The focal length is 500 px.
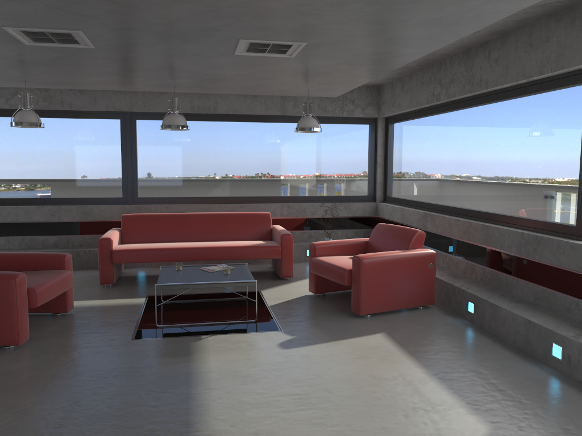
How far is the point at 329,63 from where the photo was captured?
5104 mm

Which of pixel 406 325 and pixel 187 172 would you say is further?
pixel 187 172

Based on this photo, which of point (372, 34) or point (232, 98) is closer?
point (372, 34)

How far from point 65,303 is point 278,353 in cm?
252

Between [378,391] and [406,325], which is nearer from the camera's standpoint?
[378,391]

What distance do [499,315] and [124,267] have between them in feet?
18.3

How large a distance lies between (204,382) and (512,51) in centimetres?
433

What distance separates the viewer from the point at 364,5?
10.6ft

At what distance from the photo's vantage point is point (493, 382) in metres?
3.78

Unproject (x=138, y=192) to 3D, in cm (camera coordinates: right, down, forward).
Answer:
(-250, -42, 830)

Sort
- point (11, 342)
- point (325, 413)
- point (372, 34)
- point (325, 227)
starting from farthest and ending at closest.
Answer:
point (325, 227) → point (11, 342) → point (372, 34) → point (325, 413)

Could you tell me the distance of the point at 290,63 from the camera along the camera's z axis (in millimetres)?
5082

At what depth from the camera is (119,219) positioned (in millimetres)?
8137

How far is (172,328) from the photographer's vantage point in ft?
16.4

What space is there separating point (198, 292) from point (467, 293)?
10.6ft

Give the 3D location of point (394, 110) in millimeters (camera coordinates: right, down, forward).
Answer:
(1667, -1740, 8143)

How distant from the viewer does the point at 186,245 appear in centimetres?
685

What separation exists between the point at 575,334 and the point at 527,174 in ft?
6.11

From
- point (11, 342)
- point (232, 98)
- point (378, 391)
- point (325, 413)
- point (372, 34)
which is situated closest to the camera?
point (325, 413)

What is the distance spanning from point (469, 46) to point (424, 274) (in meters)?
2.68

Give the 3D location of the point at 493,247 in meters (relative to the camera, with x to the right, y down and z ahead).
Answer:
(2.21, 0.33, 5.51)

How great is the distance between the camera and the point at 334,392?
11.8 feet

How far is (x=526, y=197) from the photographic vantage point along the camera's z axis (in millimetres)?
5247
